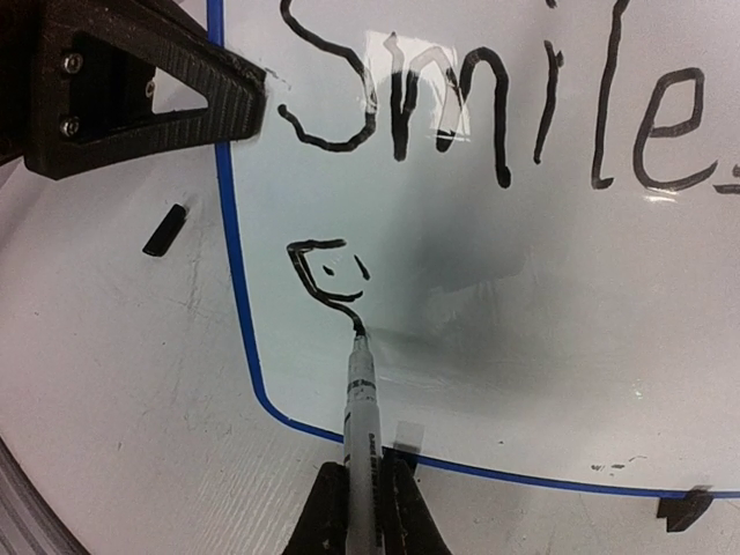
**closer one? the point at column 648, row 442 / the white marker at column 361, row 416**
The white marker at column 361, row 416

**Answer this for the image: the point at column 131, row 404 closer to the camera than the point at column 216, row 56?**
No

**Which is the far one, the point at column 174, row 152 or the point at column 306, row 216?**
The point at column 174, row 152

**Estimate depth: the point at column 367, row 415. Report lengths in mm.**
103 mm

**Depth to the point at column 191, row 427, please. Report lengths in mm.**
207 mm

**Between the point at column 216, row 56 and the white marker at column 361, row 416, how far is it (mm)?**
108 mm

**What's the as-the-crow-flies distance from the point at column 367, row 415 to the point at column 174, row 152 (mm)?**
297 mm

